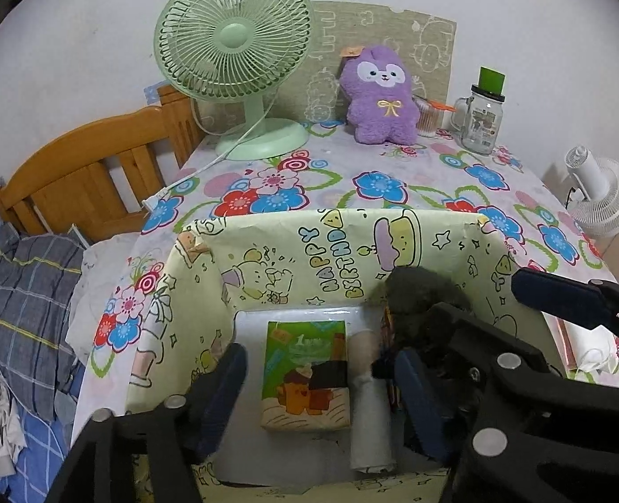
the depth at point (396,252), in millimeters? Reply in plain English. Measured from the camera, point (396,252) is 168 millimeters away.
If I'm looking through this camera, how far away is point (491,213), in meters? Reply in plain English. Looking through the camera, point (491,213) is about 0.316 meters away.
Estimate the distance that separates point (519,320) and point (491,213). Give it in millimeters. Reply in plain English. In the real scene, point (519,320) and point (491,213) are separated by 264 millimeters, point to point.
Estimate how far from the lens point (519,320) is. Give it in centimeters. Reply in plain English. Seen from the camera, point (519,320) lies at a depth of 11.2 centimeters.
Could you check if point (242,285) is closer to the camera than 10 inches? yes
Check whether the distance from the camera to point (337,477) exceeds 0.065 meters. yes
